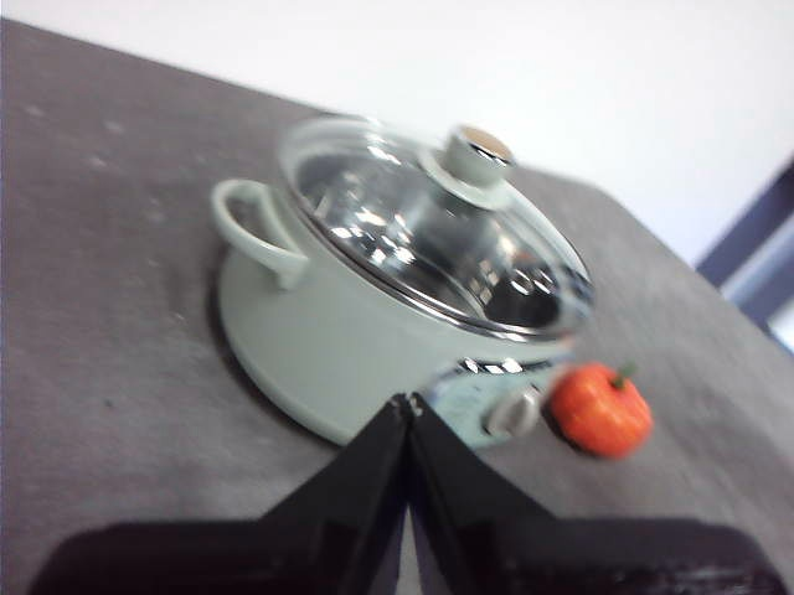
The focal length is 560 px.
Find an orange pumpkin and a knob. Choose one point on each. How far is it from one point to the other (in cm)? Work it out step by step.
Orange pumpkin: pixel (599, 409), depth ≈ 46.3 cm
Knob: pixel (514, 415), depth ≈ 33.6 cm
Difference across the image ≈ 9.6 cm
Depth difference = 46.3 - 33.6 = 12.7 cm
Total distance = √(difference across the image² + depth difference²) = √(9.6² + 12.7²) = 15.9 cm
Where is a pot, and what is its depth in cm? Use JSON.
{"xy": [362, 312], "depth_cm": 29.6}
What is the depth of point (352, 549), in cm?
7.2
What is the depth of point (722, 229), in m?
1.508
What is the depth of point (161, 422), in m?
0.329
